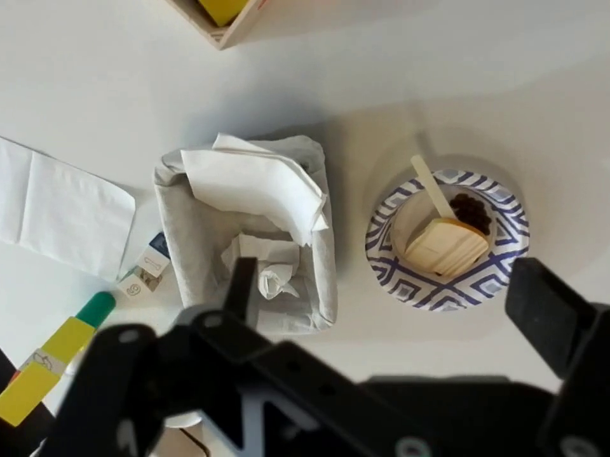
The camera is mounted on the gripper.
Estimate the extra distance from the camera to pixel x=293, y=318 compared with pixel x=213, y=42.
Options: 7.9 cm | 4.7 cm
7.9 cm
What's the distance to pixel x=551, y=57 from the camera position?
Options: 138.7 cm | 91.7 cm | 40.0 cm | 60.6 cm
40.0 cm
What's the camera's distance to pixel x=557, y=229?
Options: 23.0 cm | 46.7 cm
46.7 cm
